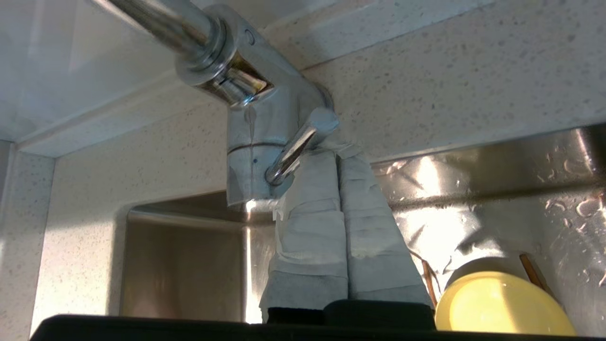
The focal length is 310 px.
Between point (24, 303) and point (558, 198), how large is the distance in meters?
0.665

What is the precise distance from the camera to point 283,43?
0.228 meters

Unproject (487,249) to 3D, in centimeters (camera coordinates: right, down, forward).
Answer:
(21.0, 9.0, 34.4)

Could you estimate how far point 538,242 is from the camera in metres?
0.322

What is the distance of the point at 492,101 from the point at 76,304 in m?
0.470

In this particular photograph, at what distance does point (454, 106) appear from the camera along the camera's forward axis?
7.66 inches

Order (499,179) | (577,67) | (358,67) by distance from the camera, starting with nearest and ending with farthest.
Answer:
(577,67)
(358,67)
(499,179)

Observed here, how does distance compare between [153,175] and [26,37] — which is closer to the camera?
[26,37]

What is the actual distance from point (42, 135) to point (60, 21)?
24.1 cm

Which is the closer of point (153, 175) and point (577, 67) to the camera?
point (577, 67)

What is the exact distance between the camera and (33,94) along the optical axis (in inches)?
12.15

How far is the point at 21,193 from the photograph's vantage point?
0.417 meters

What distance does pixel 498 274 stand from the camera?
300mm

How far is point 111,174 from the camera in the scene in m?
0.373

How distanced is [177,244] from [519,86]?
41.2 centimetres

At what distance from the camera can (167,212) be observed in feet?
1.285

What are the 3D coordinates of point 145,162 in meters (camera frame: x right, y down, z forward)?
(-0.180, -0.009, 0.345)

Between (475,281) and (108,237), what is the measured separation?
41.0 centimetres

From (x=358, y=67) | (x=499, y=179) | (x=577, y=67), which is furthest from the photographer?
(x=499, y=179)

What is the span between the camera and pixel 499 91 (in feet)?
0.602

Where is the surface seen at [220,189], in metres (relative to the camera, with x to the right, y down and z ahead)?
(-0.078, 0.018, 0.288)

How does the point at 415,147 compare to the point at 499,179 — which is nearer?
the point at 415,147

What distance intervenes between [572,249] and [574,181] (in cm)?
7.1
